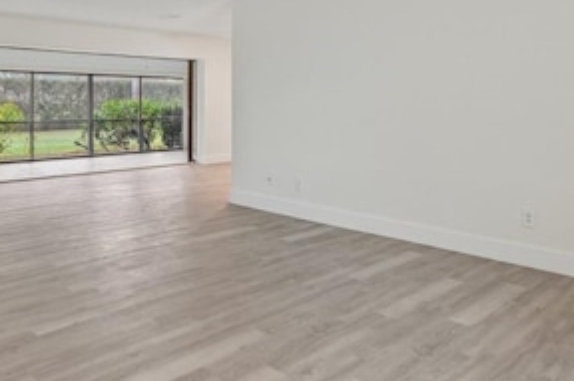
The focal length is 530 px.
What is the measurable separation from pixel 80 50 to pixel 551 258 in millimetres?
6405

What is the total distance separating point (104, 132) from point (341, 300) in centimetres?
843

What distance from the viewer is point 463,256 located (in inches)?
180

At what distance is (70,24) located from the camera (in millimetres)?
7181

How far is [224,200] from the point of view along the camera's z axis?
6.46m

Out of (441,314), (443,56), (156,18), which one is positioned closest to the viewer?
(441,314)

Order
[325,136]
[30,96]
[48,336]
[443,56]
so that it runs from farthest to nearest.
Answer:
1. [30,96]
2. [325,136]
3. [443,56]
4. [48,336]

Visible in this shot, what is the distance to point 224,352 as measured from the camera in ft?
8.88

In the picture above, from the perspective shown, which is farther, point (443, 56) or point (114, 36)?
point (114, 36)

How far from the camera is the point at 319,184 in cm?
550

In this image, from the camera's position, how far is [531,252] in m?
4.36

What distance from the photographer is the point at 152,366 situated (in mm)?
2510

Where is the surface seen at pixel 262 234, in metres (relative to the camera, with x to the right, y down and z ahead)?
(-0.27, 0.37, 4.96)

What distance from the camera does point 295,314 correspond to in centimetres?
323

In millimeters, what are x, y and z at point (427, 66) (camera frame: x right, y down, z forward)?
(1135, -1064, 4633)

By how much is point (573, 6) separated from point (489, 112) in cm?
91

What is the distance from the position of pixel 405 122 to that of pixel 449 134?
0.38m

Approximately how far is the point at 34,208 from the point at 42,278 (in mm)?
2395

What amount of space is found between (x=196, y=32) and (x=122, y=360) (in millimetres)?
7356

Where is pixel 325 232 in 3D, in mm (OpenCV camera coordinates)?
(302, 347, 5156)

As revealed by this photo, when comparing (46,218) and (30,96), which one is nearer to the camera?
(46,218)

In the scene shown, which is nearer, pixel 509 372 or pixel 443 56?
pixel 509 372

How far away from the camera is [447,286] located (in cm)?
388
